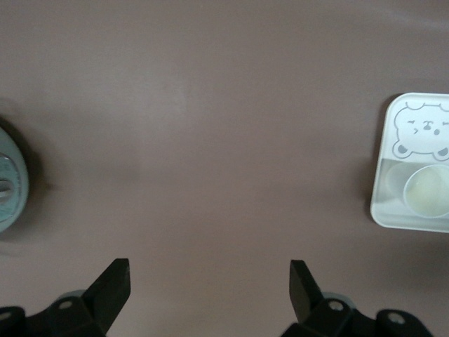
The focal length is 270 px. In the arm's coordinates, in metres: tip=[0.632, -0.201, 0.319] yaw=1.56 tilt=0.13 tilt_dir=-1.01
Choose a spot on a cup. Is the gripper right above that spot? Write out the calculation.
Cup: at (419, 185)
Going straight down, the gripper lands at: (240, 177)
Offset right in the picture: about 0.298 m
Offset up in the picture: about -0.012 m
Picture right, in the arm's axes = (cos(yaw), sin(yaw)) = (cos(1.56), sin(1.56)) = (0.011, 1.000)
Picture up, in the arm's axes = (-sin(yaw), cos(yaw)) = (-1.000, 0.011)
Move = offset right * picture right + offset up * picture up = 0.298 * (0.011, 1.000) + (-0.012) * (-1.000, 0.011) = (0.015, 0.298) m
New position = tip + move = (0.632, -0.201) + (0.015, 0.298) = (0.647, 0.097) m
Length of the move = sqrt(0.015^2 + 0.298^2) = 0.298 m
Lined up (within 0.02 m)? 0.298 >= 0.02, so no
